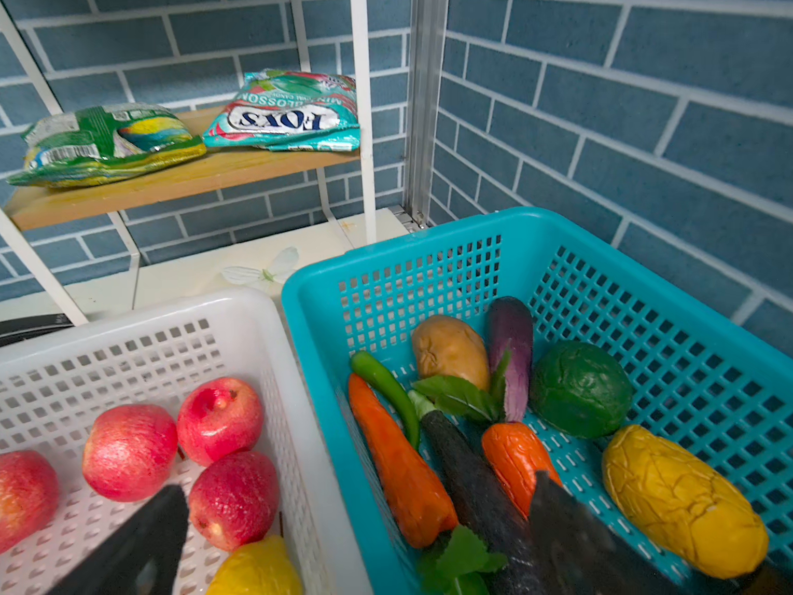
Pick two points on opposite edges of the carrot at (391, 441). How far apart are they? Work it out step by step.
Actual span ≈ 13.2 cm
Edges: (362, 379), (436, 538)
Apparent span = sqrt((436 - 362)^2 + (538 - 379)^2) = 175 px
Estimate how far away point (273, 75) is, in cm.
34.8
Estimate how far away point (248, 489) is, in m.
0.212
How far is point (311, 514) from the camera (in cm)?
16.4
